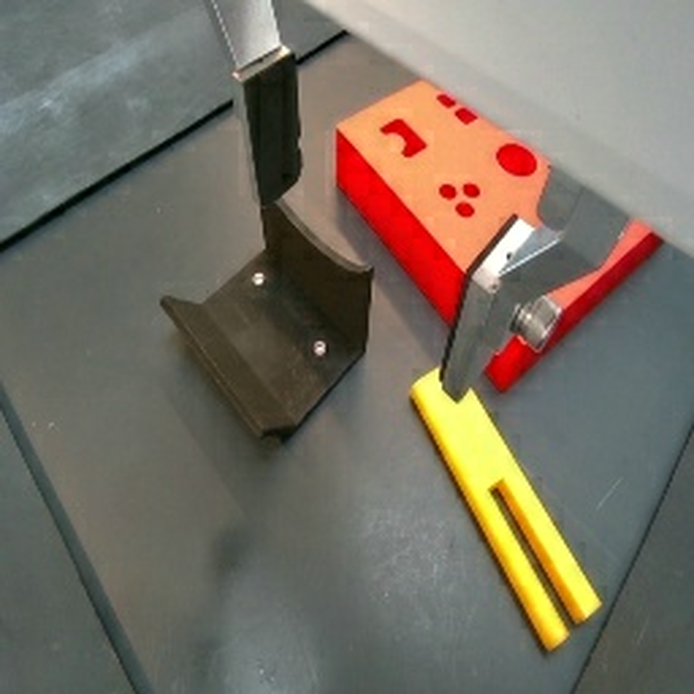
Q1. Measure how far the fixture at <275, 340> and the point at <329, 448> are from each other. Use centimetres. Roughly is fine. Digits only.
A1. 8

Q2. Measure how far the dark floor at <445, 554> and the point at <646, 538> are from each other. Use centimetres. Roughly is fine. Digits only.
A2. 13

Q3. Measure how far the point at <223, 307> and the red board at <435, 177> are from each other. Use centimetres. Roughly is fine. Digits only.
A3. 20

Q4. Measure how far the point at <513, 210> and the point at <31, 261> are from each other. Use centimetres. Roughly is fine. Digits only.
A4. 43

